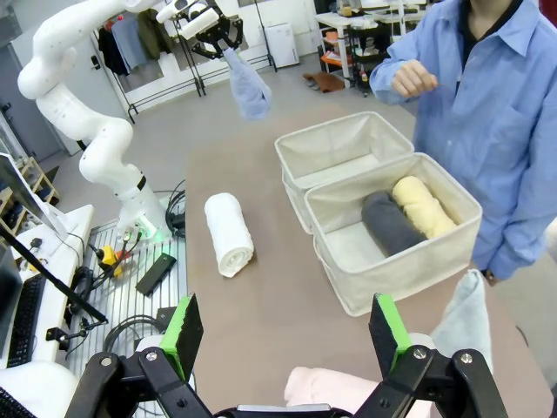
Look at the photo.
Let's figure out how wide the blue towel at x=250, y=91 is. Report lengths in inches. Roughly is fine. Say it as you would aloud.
three inches
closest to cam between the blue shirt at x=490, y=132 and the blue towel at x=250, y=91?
the blue shirt
